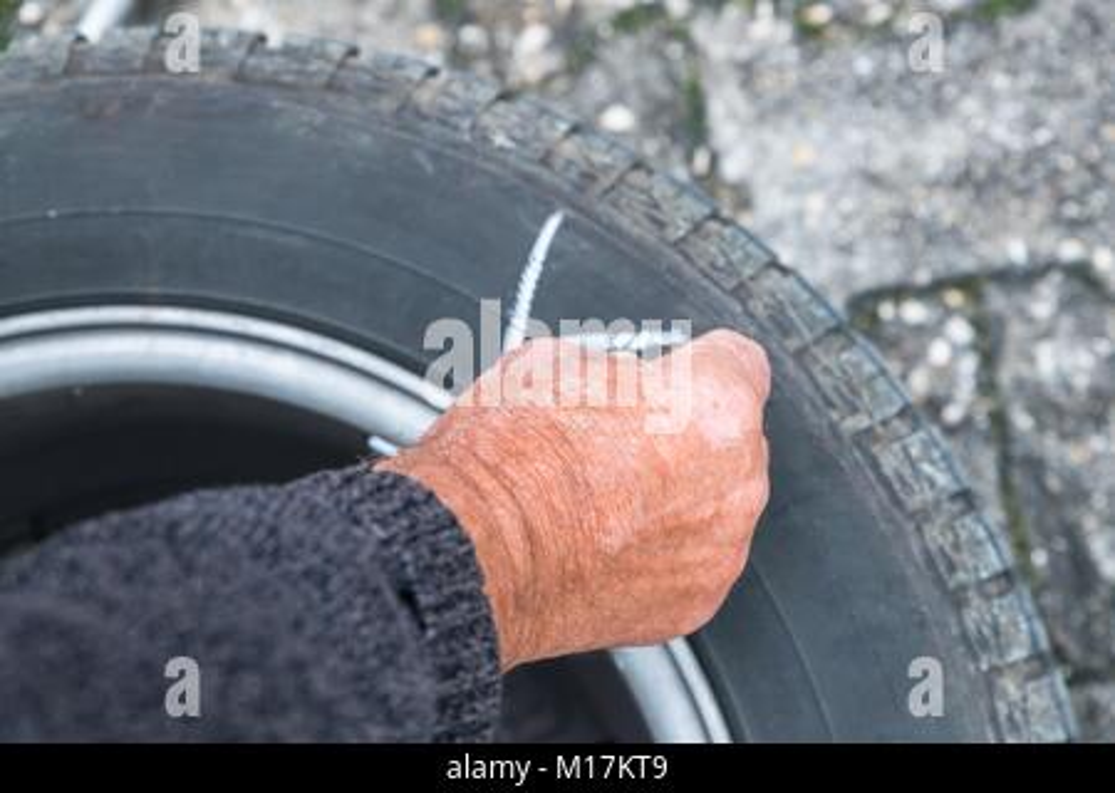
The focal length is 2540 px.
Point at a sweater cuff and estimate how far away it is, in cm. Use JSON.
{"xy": [434, 593], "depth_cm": 77.8}
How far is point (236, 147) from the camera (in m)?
0.992
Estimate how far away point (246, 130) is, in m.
0.996
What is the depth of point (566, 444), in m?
0.929
